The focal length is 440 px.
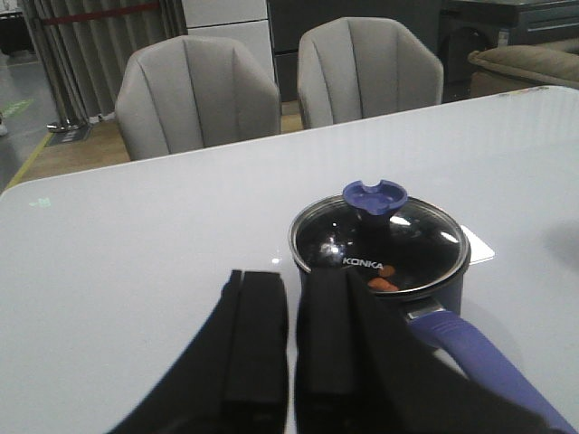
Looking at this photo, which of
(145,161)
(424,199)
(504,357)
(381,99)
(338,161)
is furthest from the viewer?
(381,99)

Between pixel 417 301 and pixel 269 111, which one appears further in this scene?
pixel 269 111

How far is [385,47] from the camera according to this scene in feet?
4.719

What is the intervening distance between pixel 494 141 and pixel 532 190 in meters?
0.198

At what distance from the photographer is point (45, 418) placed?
1.314 ft

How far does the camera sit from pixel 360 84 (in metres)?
1.474

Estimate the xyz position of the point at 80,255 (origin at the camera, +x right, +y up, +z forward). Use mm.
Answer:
(-297, -83, 633)

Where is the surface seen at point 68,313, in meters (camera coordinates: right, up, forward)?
(-0.261, -0.137, 0.526)

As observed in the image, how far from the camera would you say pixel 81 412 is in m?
0.402

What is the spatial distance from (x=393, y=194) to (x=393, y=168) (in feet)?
1.237

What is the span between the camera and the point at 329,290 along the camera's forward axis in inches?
4.08

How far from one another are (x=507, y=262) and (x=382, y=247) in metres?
0.213

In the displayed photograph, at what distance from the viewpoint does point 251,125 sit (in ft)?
4.541

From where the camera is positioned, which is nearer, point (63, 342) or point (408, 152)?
point (63, 342)

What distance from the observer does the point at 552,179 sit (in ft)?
2.271

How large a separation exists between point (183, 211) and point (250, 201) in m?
0.109

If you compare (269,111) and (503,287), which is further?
(269,111)

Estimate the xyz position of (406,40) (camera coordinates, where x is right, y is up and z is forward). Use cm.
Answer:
(36.9, 49.7, 141.6)

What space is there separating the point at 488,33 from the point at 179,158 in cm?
176.9

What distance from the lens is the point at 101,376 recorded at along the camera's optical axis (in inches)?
17.21

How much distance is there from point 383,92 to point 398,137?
61.4 centimetres

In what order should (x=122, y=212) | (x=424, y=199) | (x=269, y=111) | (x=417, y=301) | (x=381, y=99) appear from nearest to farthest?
(x=417, y=301)
(x=424, y=199)
(x=122, y=212)
(x=269, y=111)
(x=381, y=99)

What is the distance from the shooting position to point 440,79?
1.399 m
